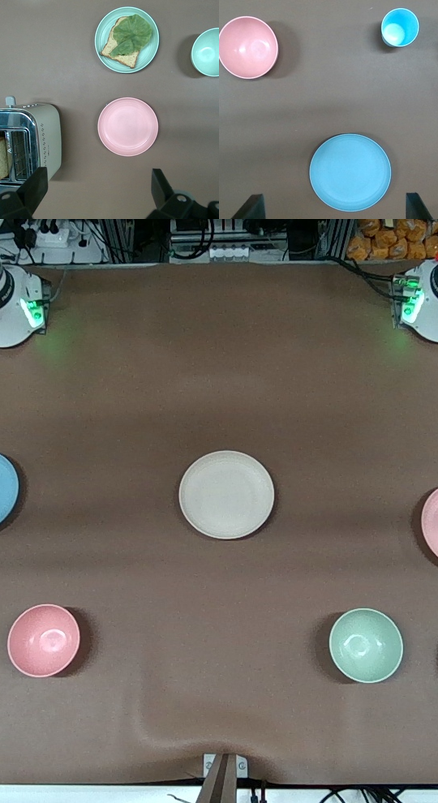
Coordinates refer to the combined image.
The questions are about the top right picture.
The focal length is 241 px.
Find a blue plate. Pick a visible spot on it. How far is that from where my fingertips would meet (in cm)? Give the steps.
Where the fingertips would meet: at (336, 196), depth ≈ 16.4 cm
Blue plate: at (349, 172), depth ≈ 60.6 cm
Ahead = object depth − fingertip depth = 60.6 − 16.4 = 44.2 cm
Right of the fingertips ≈ 0.4 cm
Down from the fingertips ≈ 10.0 cm
Total distance = √(ahead² + right² + down²) = √(44.2² + 0.4² + 10.0²) = 45.3 cm
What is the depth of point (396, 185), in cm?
61.0
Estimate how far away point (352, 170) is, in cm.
60.5
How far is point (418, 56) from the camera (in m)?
0.564
